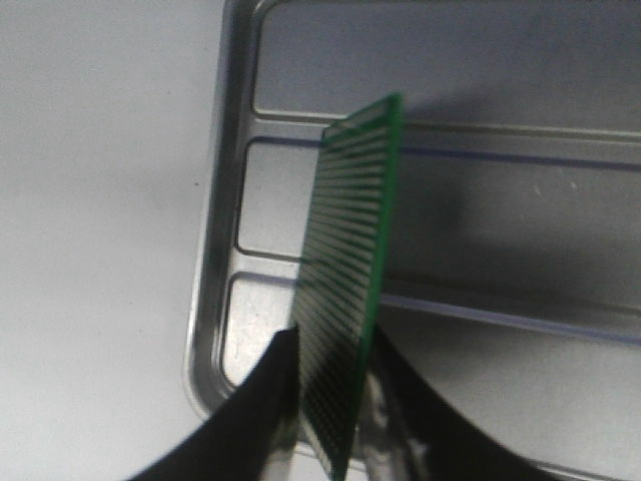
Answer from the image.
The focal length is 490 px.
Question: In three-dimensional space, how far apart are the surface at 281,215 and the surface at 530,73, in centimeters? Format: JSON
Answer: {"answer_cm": 8.3}

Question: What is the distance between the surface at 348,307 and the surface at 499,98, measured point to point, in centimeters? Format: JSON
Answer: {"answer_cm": 7.7}

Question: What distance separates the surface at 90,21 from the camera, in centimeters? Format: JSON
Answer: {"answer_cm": 18.4}

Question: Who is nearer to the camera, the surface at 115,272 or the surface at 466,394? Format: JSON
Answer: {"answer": "surface at 466,394"}

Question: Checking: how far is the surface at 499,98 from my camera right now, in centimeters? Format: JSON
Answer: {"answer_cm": 14.1}

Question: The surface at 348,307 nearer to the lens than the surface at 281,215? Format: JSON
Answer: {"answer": true}

